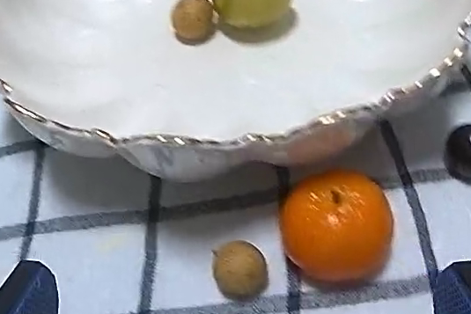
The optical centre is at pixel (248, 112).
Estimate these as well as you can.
Using the camera axes x right, y down, z forward, what are the x, y, z coordinates of the small nut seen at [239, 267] in cm?
Answer:
(-0.2, 5.6, 20.6)
